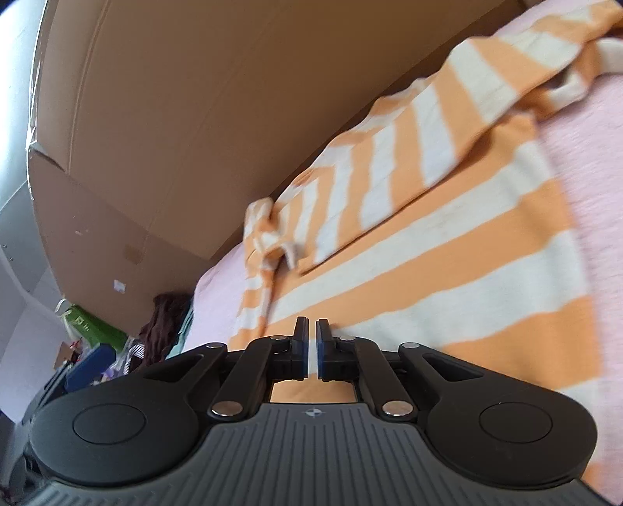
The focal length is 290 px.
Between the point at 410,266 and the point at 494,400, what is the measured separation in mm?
98

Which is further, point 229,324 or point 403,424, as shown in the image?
point 229,324

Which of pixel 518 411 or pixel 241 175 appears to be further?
pixel 241 175

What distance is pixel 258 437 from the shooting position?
0.048 meters

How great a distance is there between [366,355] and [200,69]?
33.3cm

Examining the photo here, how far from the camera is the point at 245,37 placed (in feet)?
0.765

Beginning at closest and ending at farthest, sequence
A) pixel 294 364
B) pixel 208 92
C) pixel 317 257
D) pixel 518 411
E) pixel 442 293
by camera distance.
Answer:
pixel 518 411 → pixel 294 364 → pixel 442 293 → pixel 317 257 → pixel 208 92

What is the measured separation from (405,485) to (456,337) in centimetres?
8.2

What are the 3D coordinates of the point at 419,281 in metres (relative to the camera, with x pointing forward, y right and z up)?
(0.136, 0.052, -0.015)

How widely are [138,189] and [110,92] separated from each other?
0.595ft

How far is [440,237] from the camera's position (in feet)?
0.452

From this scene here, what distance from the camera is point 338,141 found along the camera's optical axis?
0.303 m

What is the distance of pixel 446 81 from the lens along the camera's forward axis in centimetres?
17.5

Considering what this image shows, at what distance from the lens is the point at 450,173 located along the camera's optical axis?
152 mm

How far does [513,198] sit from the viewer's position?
0.108 m

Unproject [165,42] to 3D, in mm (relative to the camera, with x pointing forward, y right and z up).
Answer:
(230, -169, 238)

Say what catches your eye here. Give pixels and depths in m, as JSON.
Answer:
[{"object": "orange-and-cream striped knit garment", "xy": [448, 241], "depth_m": 0.132}]

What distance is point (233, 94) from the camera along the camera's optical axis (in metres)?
0.291
